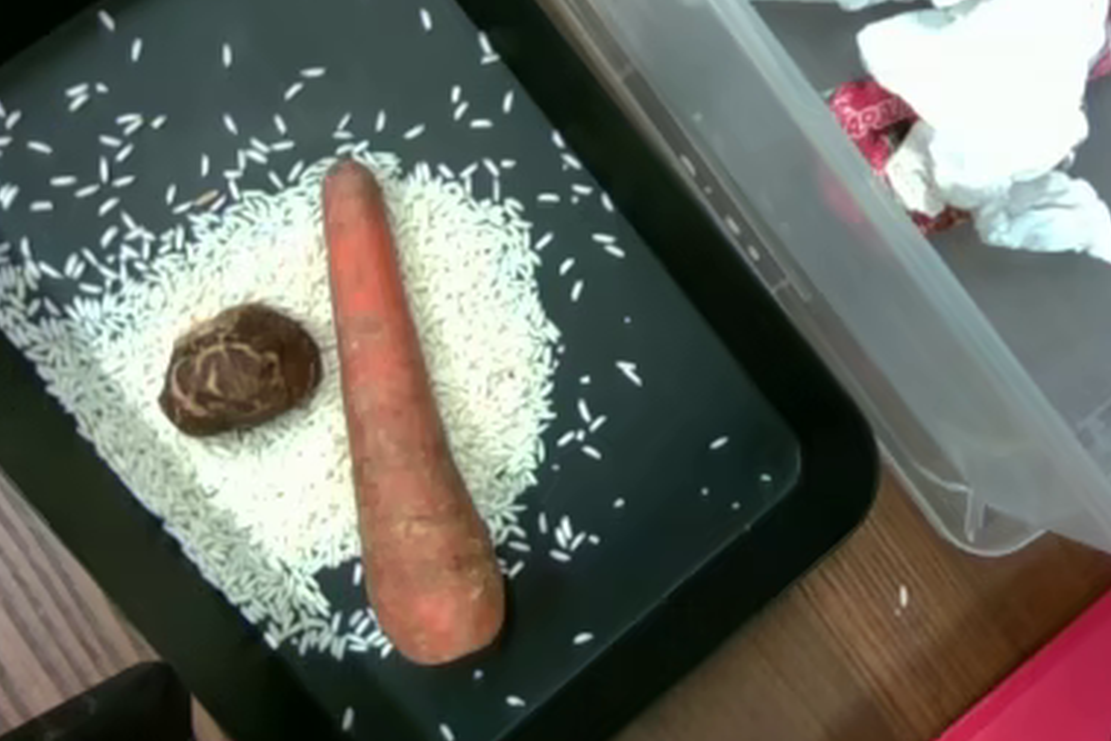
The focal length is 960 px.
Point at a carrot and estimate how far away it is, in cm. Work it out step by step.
Position in the image: (435, 581)
Edges: (322, 214), (455, 657)
Size in the image = √((455 - 322)² + (657 - 214)²) = 463 px
Real size ≈ 13.0 cm
Distance = focal length · real size / size in the image = 960 · 13.0 / 463 = 27.0 cm
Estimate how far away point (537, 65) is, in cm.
29.1
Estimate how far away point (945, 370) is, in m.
0.24
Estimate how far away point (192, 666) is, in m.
0.25
